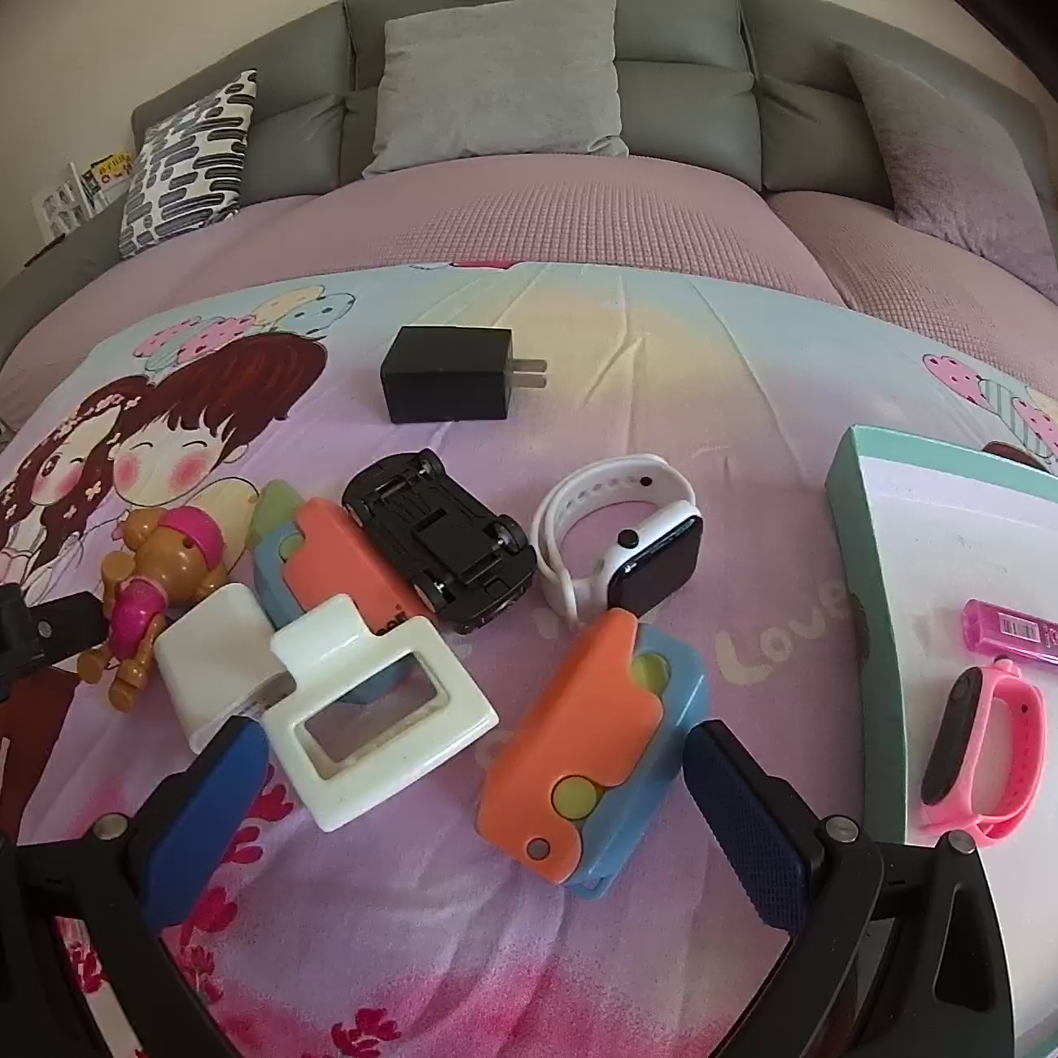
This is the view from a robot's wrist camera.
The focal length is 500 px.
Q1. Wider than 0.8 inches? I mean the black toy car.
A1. yes

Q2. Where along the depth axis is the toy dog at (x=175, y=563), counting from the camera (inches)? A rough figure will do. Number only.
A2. 6

